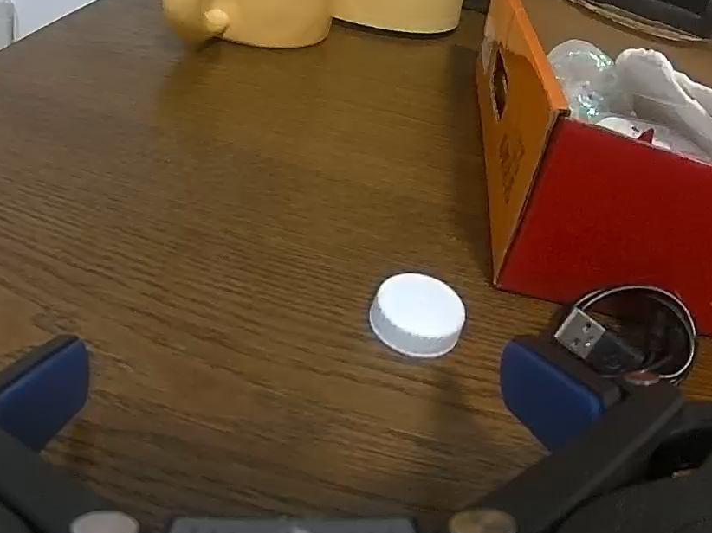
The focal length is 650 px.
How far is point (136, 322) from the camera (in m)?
0.189
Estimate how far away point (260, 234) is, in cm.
23.5
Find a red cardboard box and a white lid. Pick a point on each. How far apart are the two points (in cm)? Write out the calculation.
Red cardboard box: at (588, 208), depth ≈ 19.8 cm
White lid: at (415, 313), depth ≈ 19.6 cm
Gap in the image plane ≈ 6.7 cm
Depth gap = 19.8 − 19.6 = 0.2 cm
Total distance = √(gap in the image plane² + depth gap²) = √(6.7² + 0.2²) = 6.7 cm
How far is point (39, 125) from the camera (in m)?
0.276
